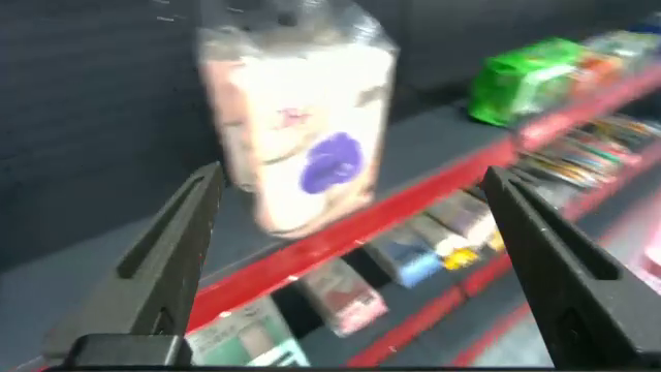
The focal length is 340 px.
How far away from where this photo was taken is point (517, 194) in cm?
11.0

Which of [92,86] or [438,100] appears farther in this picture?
[438,100]

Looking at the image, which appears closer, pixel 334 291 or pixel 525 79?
pixel 525 79

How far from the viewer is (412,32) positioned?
0.736 metres

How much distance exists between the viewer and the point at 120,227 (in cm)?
40.2

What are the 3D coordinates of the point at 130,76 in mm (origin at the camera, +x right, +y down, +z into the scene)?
(-279, -157, 470)

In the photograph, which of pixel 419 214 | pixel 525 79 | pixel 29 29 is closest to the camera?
pixel 29 29

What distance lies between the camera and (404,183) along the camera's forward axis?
17.06 inches

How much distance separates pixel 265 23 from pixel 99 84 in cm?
25.0

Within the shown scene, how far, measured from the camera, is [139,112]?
49.1 centimetres

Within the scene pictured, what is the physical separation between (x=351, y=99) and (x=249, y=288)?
0.727 feet

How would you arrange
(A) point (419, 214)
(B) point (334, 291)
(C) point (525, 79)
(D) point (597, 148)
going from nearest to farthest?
(C) point (525, 79) < (B) point (334, 291) < (A) point (419, 214) < (D) point (597, 148)

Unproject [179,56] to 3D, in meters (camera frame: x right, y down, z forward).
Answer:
(-0.221, -0.194, 0.491)

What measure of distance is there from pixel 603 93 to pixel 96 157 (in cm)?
97.5

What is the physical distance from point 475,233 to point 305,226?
643mm

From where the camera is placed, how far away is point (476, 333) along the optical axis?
110.2 centimetres

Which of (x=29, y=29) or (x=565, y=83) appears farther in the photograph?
(x=565, y=83)

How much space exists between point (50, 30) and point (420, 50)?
669 mm

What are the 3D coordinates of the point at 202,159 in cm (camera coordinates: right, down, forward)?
(-19.3, -4.6, 51.2)

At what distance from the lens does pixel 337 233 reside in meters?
0.399

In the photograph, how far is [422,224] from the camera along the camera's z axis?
895 mm

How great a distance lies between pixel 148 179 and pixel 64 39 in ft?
0.636

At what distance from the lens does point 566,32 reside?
1.131 metres
